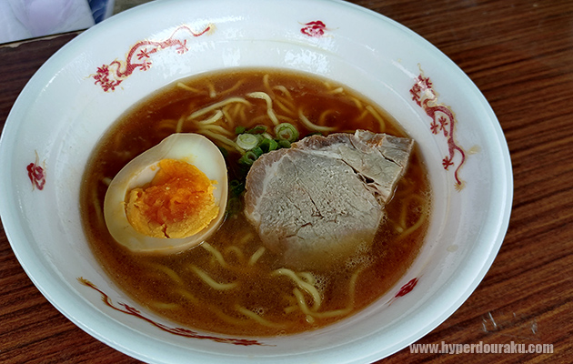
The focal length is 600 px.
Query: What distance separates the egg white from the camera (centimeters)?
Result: About 25.9 cm
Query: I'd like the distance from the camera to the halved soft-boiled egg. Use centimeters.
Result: About 24.8 cm
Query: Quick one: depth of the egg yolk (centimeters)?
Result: About 24.8 cm
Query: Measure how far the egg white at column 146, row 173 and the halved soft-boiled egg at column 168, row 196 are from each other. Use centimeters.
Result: About 1.8 cm
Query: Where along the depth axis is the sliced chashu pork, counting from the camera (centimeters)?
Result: About 26.4 cm
